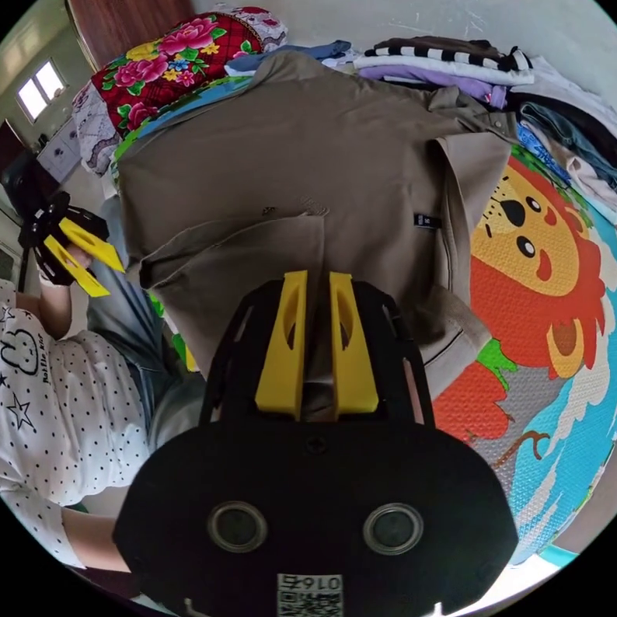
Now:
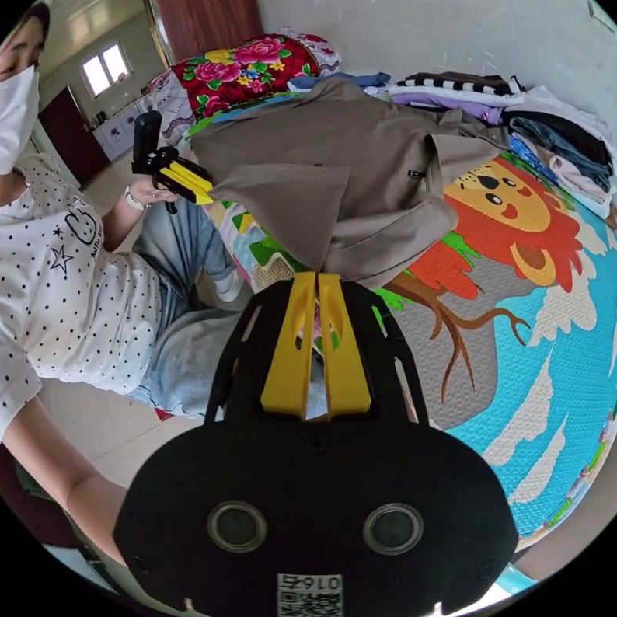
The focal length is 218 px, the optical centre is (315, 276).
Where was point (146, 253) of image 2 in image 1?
[103, 328]
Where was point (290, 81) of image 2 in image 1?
[227, 64]
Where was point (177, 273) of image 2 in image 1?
[142, 341]
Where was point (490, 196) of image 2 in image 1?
[522, 243]
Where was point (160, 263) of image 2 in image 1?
[121, 336]
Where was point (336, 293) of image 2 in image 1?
moved
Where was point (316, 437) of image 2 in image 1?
on the gripper
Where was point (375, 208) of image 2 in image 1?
hidden
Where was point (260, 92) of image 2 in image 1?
[193, 84]
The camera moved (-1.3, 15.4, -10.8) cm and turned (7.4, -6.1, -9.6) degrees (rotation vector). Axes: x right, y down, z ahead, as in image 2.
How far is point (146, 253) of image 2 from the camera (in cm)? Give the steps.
In image 1: (103, 328)
Lens distortion: too large to triangulate
Estimated depth: about 50.6 cm
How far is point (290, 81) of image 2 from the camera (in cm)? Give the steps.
In image 1: (227, 64)
Lens distortion: too large to triangulate
Estimated depth: about 77.3 cm
